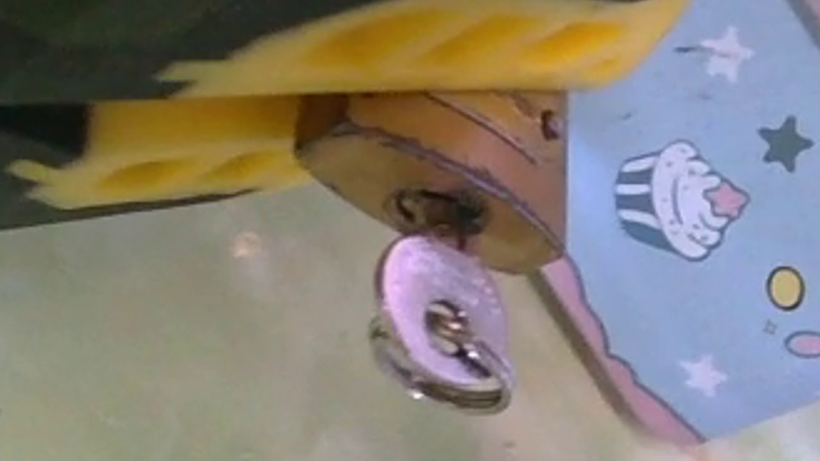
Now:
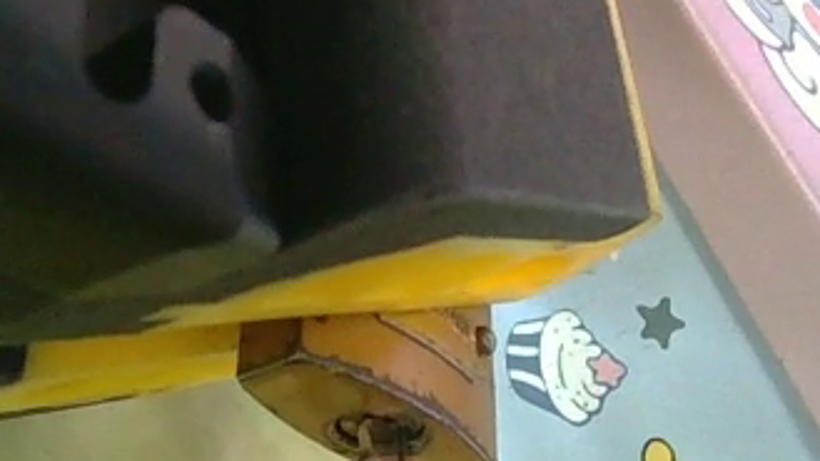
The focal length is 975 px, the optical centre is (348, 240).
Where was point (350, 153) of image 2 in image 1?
moved
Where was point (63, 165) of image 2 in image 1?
moved
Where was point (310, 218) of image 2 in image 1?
moved
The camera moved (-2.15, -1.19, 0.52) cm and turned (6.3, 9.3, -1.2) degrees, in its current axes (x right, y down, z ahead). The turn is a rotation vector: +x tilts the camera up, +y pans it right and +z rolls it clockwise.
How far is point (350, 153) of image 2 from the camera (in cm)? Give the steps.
Same point in image 1: it moved, so can't triangulate
Depth by eye ≈ 4.8 cm
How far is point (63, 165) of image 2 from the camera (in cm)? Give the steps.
Same point in image 1: it moved, so can't triangulate
Depth by eye ≈ 3.6 cm
